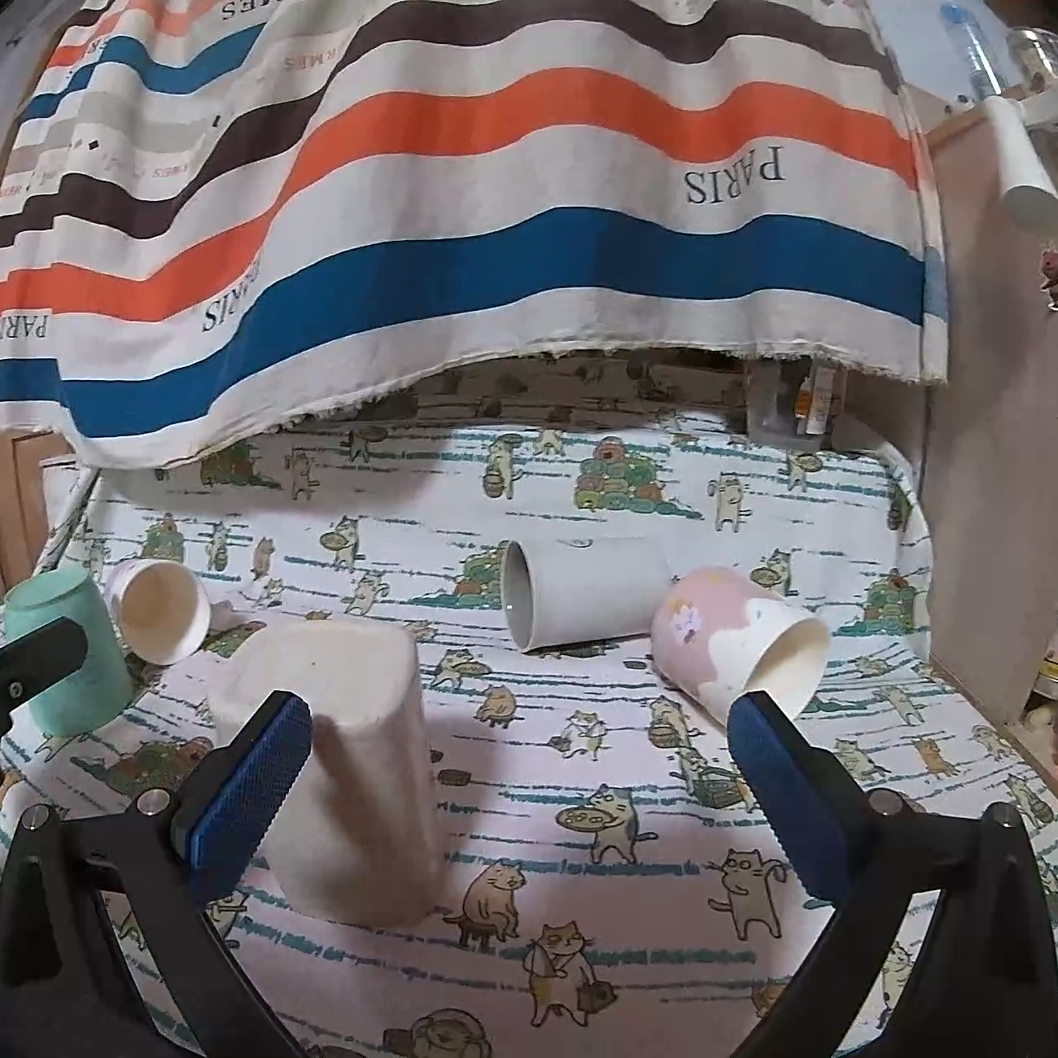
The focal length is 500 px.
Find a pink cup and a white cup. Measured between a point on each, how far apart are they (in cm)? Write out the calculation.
Pink cup: pixel (727, 637), depth: about 25.1 cm
White cup: pixel (564, 589), depth: about 33.1 cm
Gap across the image: about 8.5 cm
Depth gap = 33.1 - 25.1 = 8.0 cm
Distance = sqrt(gap across the image^2 + depth gap^2) = sqrt(8.5^2 + 8.0^2) = 11.7 cm
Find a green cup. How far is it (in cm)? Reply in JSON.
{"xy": [103, 699], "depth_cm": 22.6}
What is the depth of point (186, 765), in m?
0.212
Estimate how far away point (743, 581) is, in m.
0.284
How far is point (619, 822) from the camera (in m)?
0.204
